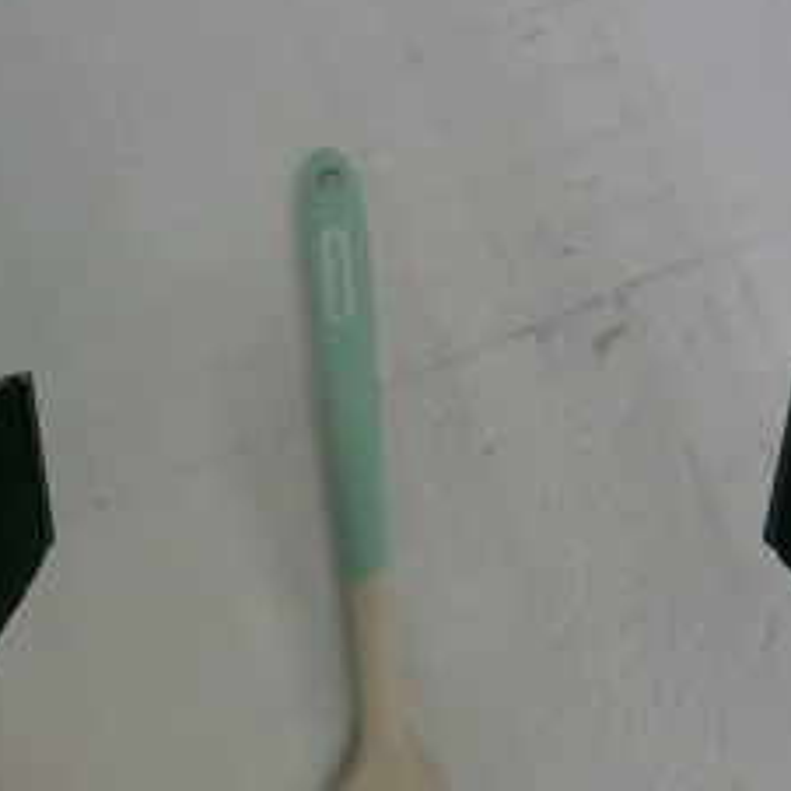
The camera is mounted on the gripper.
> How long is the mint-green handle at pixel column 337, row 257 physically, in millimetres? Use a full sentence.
The longest measurement of the mint-green handle at pixel column 337, row 257 is around 109 mm.
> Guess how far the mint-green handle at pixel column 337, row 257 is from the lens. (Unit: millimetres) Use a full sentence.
From the viewpoint of this photo, the mint-green handle at pixel column 337, row 257 is 196 mm away.
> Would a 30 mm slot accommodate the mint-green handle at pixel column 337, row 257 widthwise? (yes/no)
yes
